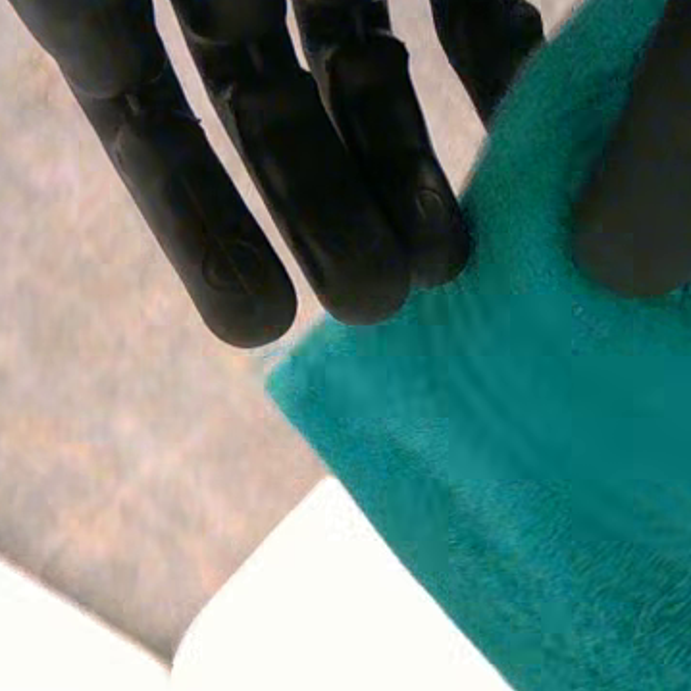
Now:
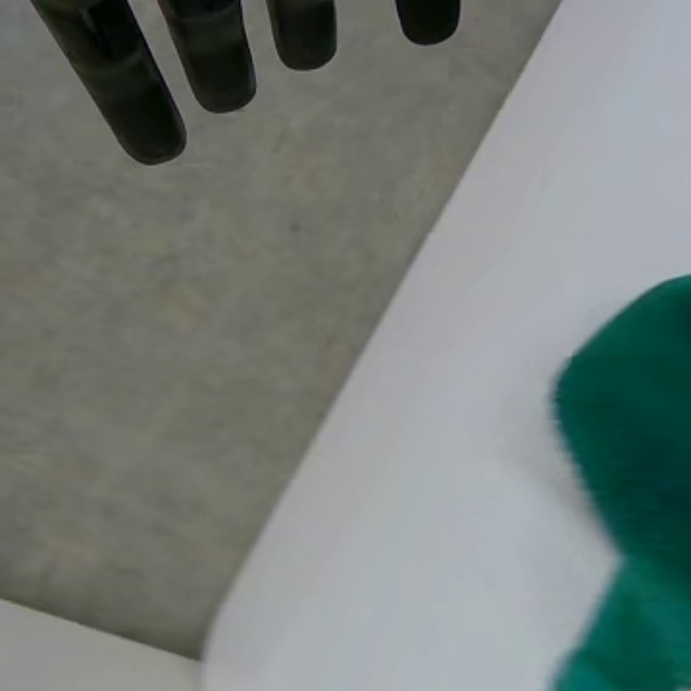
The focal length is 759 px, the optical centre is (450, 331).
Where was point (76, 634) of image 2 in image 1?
[71, 612]
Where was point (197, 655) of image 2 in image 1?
[165, 655]
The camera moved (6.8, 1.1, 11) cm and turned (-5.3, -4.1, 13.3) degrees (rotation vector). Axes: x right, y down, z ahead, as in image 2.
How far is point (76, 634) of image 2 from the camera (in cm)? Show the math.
Match in image 1: (71, 612)
Lens distortion: small
With the camera's turn undone = (71, 612) rotated by (5.3, 4.1, -13.3) degrees = (209, 596)
Parallax in x = 209 − 76 = 133 px
Pixels from centre = 209 − 450 = -241 px
Depth = (focal length × move right − pixels from centre × move ahead) ÷ parallax = (759 × 6.8 − (-241) × 11) ÷ 133 = (5161.2 − (-2651)) ÷ 133 = 7812.2 ÷ 133 = 58.7 cm
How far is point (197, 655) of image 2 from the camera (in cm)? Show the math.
Match in image 1: (165, 655)
Lens distortion: small
With the camera's turn undone = (165, 655) rotated by (5.3, 4.1, -13.3) degrees = (303, 617)
Parallax in x = 303 − 197 = 106 px
Pixels from centre = 303 − 450 = -147 px
Depth = (focal length × move right − pixels from centre × move ahead) ÷ parallax = (759 × 6.8 − (-147) × 11) ÷ 106 = (5161.2 − (-1617)) ÷ 106 = 6778.2 ÷ 106 = 63.9 cm
